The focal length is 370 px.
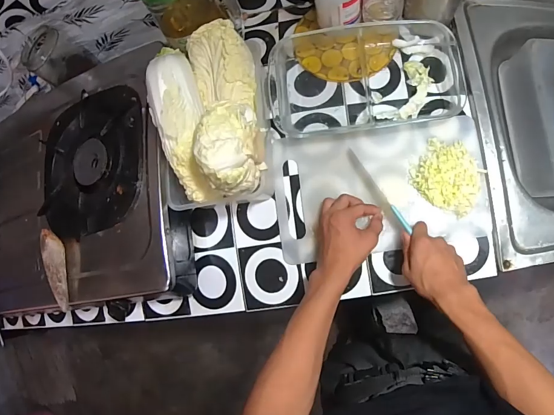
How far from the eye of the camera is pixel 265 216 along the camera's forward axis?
588 millimetres

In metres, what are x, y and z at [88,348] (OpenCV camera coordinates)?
(-1.024, 0.658, 1.654)

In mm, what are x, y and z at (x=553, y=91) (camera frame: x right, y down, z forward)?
(435, -210, 468)

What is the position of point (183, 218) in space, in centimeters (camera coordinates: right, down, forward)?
(-14.6, 1.4, 56.6)

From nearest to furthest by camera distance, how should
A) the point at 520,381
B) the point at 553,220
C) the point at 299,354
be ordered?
the point at 520,381 → the point at 299,354 → the point at 553,220

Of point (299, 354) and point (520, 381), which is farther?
point (299, 354)

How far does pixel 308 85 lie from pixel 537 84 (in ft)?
1.238

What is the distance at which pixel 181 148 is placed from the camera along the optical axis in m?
0.468

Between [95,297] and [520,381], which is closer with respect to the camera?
[520,381]

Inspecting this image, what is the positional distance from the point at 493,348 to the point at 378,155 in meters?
0.330

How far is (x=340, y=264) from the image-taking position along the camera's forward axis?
1.550 feet

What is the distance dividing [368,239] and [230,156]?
213 millimetres

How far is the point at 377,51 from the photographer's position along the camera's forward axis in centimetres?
56.1

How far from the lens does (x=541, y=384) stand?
0.918ft

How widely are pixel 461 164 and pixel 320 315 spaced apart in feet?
0.991

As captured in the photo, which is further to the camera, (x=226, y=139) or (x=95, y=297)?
(x=95, y=297)

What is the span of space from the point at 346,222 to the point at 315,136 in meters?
0.161

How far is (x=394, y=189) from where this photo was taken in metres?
0.542

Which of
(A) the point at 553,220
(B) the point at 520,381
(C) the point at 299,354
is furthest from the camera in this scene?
(A) the point at 553,220

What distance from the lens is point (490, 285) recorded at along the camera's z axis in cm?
125.2

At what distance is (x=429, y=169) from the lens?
51.3 cm

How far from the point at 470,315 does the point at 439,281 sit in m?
0.065

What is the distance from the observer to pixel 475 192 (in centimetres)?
49.6
